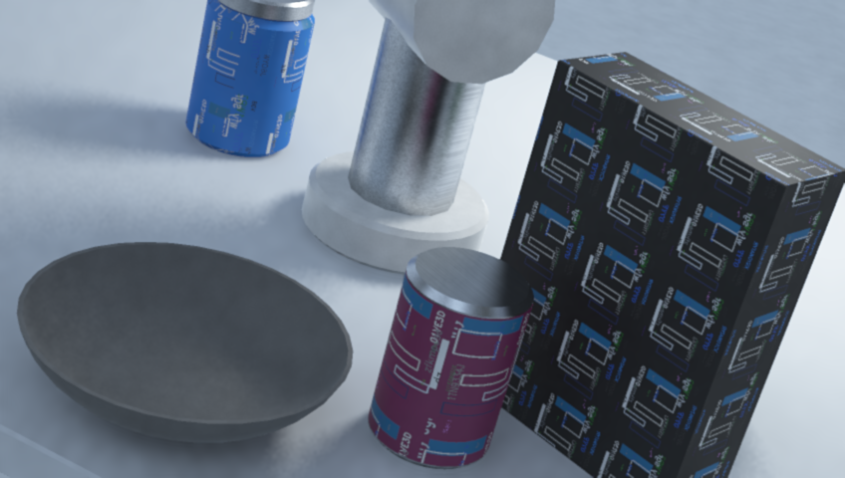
Where along the depth axis is the surface at column 750, row 454, counting from the camera? I need it in mm. A rough figure will do.

973 mm

closer to camera: the bowl at column 183, row 341 or the surface at column 317, row 15?

the bowl at column 183, row 341

Which is nearer to the camera, would you say: the surface at column 405, row 146 or the surface at column 595, row 455?

the surface at column 595, row 455

Estimate the camera's range to the can at column 449, row 357. I need it in mm. A rough figure will do.

840 mm

distance from camera to the surface at column 154, row 343? I need it in mm. A rough figure will do.

919 mm

Now find how far the surface at column 595, row 455 is from the bowl at column 183, row 341. I need it in mm. A rough figure will do.

257 mm

